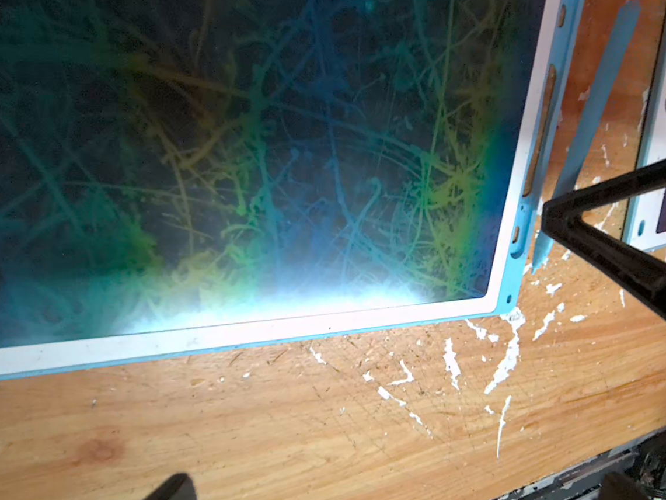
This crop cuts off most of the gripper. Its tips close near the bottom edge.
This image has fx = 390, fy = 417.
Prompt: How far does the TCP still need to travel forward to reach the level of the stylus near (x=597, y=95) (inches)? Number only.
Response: 6.5

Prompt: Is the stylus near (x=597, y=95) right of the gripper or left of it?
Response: right

